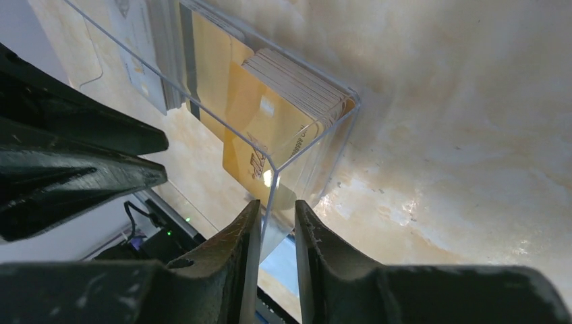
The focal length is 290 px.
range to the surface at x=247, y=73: 13.4 centimeters
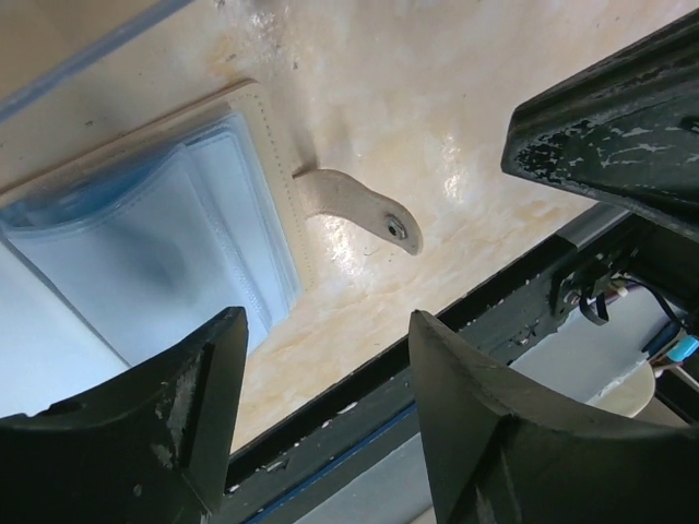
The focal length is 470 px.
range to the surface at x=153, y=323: 15.8 centimeters
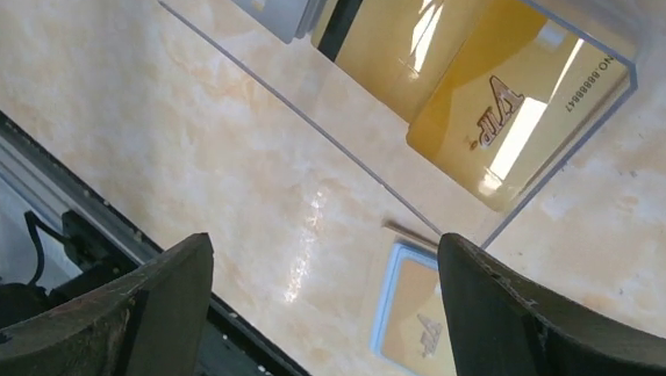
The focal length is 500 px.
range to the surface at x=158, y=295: 10.2 centimeters
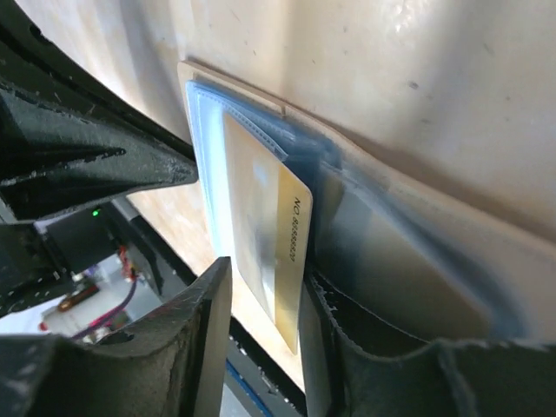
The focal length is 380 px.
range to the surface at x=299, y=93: 11.0 centimeters
